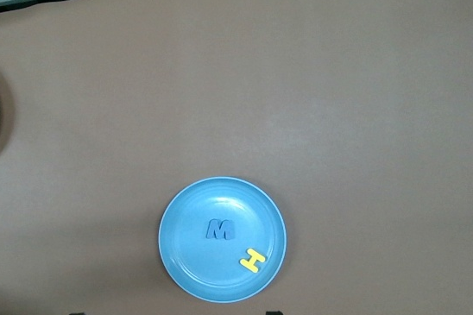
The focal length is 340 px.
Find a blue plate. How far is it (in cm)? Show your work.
Location: (223, 236)
Edge pixels: (159, 239), (286, 239)
Span in pixels = 286 - 159 = 127 px
Real span ~ 19.7 cm
Distance = focal length * real span / span in pixels = 340 * 19.7 / 127 = 52.7 cm
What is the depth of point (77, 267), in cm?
56.6
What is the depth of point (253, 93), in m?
0.524
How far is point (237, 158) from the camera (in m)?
0.532
